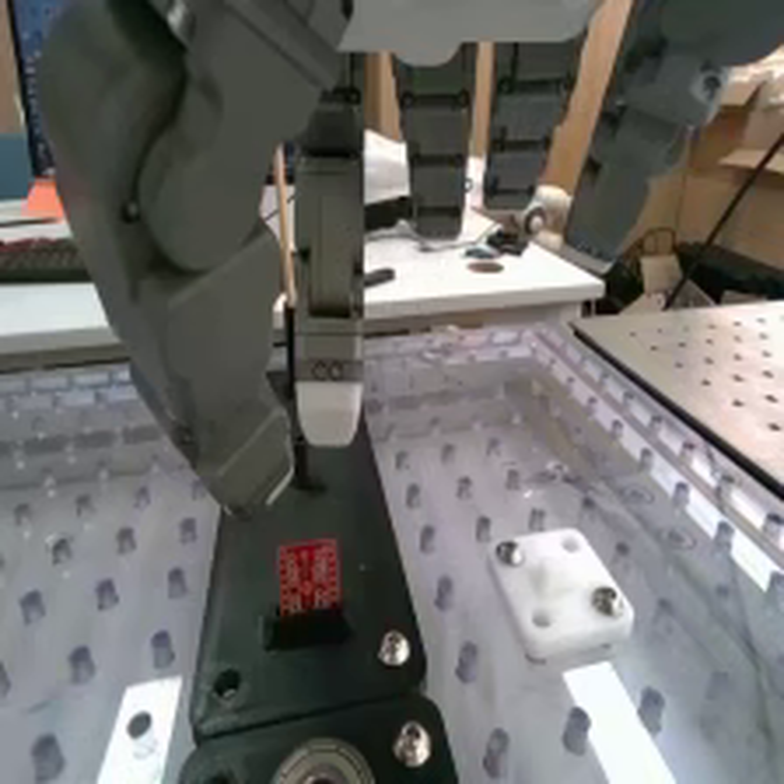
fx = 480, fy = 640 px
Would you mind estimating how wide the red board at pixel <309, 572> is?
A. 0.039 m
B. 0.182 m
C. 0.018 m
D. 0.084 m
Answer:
C
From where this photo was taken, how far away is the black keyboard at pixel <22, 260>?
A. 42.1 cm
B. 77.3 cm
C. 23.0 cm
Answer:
B
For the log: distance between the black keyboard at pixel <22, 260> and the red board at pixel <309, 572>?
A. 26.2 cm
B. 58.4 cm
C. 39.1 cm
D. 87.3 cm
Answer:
D
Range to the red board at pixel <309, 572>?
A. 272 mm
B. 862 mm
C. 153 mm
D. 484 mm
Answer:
C
